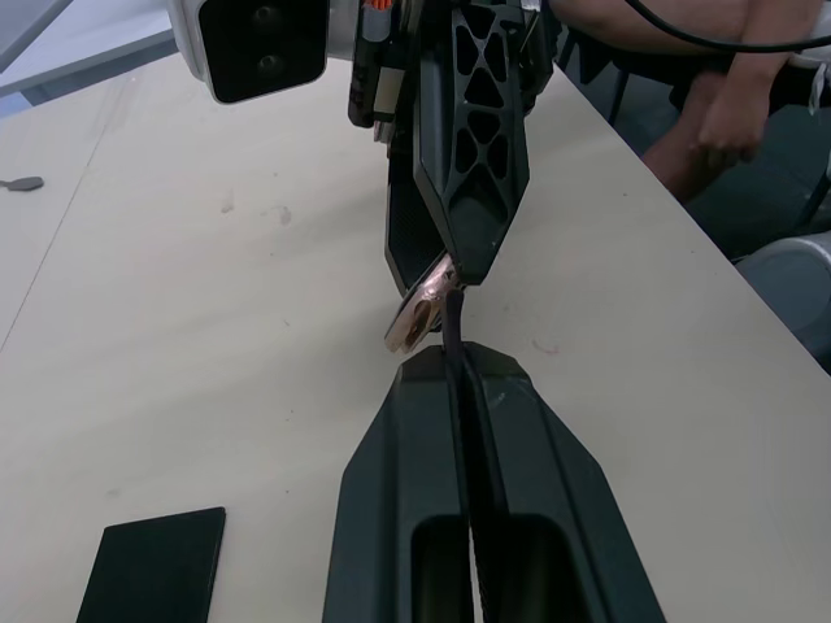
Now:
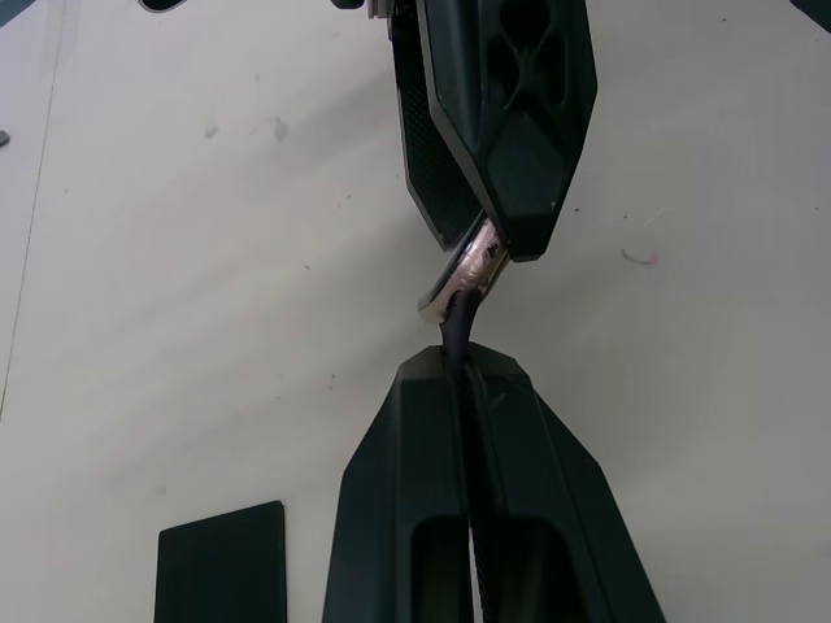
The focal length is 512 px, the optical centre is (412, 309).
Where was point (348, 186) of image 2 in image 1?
[333, 268]
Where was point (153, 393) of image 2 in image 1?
[126, 411]
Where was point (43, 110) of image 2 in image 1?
[80, 167]
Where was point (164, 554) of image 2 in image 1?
[104, 549]
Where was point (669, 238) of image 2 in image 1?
[568, 339]
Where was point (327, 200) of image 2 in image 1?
[313, 276]
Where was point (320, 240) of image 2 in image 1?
[301, 306]
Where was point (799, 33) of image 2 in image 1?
[676, 214]
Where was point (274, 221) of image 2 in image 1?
[266, 285]
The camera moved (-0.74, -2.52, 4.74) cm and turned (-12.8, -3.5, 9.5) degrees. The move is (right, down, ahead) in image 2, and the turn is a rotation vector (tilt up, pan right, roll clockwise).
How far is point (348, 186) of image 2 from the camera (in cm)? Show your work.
In image 1: (333, 268)
Lens distortion: small
With the camera's turn undone = (333, 268) rotated by (12.8, 3.5, -9.5) degrees = (347, 162)
Parallax in y = 162 - 186 = -24 px
Pixels from centre = 162 - 309 = -147 px
Depth = (focal length * move down - pixels from centre * move ahead) / parallax = (512 * (-2.52) - (-147) * 4.74) / (-24) = (-1290.24 - (-696.78)) / (-24) = -593.46 / (-24) = 24.7 cm
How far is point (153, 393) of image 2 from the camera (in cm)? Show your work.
In image 1: (126, 411)
Lens distortion: small
With the camera's turn undone = (126, 411) rotated by (12.8, 3.5, -9.5) degrees = (183, 335)
Parallax in y = 335 - 393 = -58 px
Pixels from centre = 335 - 309 = 26 px
Depth = (focal length * move down - pixels from centre * move ahead) / parallax = (512 * (-2.52) - 26 * 4.74) / (-58) = (-1290.24 - 123.24) / (-58) = -1413.48 / (-58) = 24.4 cm
